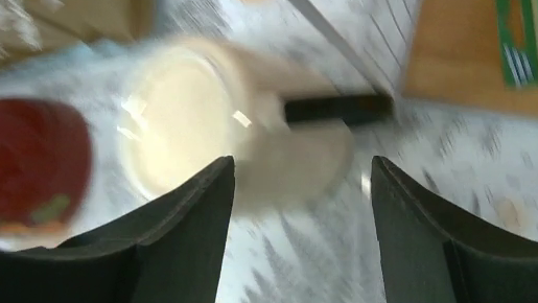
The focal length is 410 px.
Q1. Quick one, camera's view: which side of the cream mug seen at [204, 99] is closer to the gripper, left or right?
A1. right

Q2. Does moving the dark red bowl seen at [29, 143] to the image centre require decreasing its x-coordinate?
A2. no

Q3. To keep a napkin apart from the dark red bowl seen at [29, 143], which side of the photo, left or right, should it be placed on?
A3. right

